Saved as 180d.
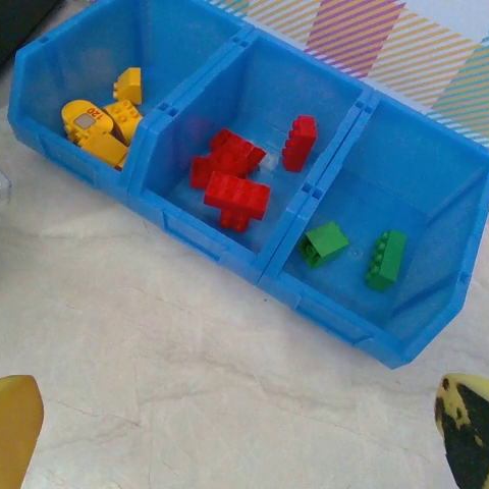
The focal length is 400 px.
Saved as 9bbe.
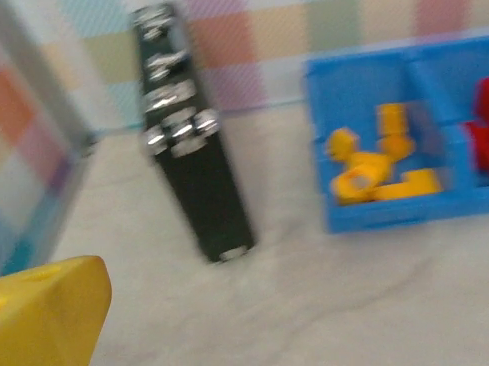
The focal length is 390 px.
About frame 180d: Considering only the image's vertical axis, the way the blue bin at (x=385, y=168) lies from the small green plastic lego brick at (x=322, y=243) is up.
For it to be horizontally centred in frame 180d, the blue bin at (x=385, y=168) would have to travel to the left.
